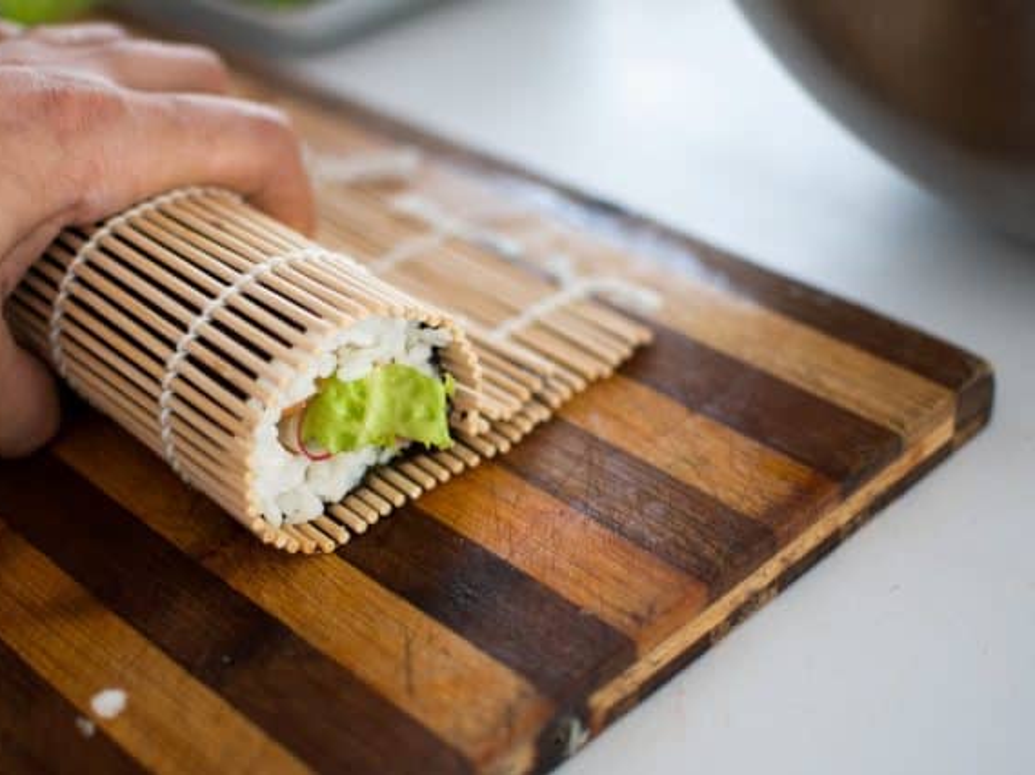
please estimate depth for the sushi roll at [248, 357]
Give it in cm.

Maybe 49.0cm.

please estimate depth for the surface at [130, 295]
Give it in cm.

Maybe 52.3cm.

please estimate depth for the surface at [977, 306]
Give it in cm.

Maybe 59.5cm.

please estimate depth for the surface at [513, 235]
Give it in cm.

Maybe 62.3cm.

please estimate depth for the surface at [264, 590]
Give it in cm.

Maybe 49.7cm.

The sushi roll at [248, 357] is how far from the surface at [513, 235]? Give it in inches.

The distance is about 6.0in.

